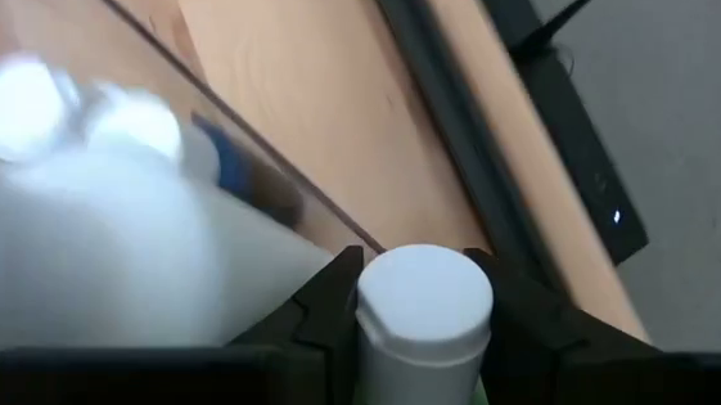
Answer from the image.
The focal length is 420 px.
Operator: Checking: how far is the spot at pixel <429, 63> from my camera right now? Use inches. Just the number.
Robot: 7.6
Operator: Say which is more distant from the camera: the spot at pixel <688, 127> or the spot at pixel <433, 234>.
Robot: spot at pixel <688, 127>
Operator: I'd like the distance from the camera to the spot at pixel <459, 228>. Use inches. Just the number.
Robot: 7.7
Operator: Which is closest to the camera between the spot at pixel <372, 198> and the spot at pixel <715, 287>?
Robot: spot at pixel <372, 198>
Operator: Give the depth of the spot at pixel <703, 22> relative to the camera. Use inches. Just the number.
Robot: 38.1
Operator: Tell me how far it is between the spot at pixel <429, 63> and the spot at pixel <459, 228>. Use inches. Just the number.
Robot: 3.1
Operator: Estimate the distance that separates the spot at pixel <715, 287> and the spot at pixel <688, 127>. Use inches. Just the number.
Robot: 14.5
